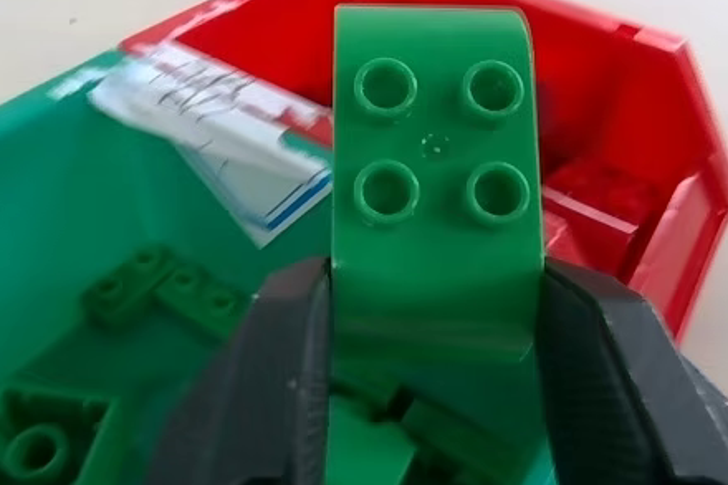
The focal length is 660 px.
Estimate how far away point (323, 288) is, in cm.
9.2
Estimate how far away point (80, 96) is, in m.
0.18
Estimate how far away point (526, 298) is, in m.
0.10
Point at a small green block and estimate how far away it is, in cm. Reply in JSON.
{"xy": [119, 295], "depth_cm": 20.3}
